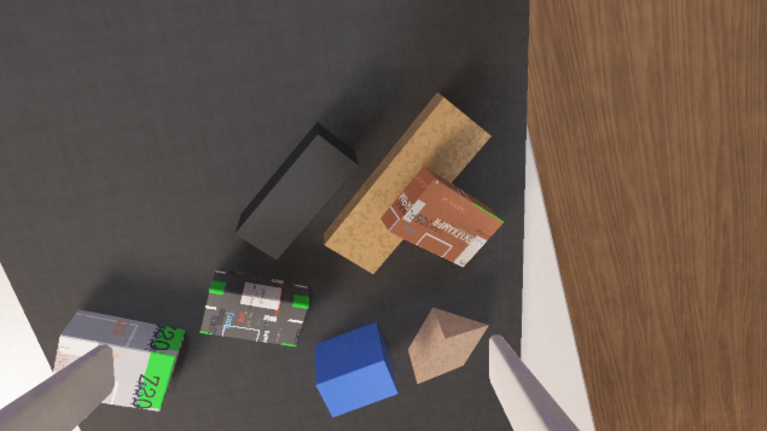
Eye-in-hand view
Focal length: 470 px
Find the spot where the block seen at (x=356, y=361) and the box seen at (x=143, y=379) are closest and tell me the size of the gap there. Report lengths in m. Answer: 0.098
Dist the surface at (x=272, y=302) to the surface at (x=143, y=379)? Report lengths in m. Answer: 0.107
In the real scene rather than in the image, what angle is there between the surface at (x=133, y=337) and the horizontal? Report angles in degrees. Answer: 90
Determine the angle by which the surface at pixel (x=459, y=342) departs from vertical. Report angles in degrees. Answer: 56
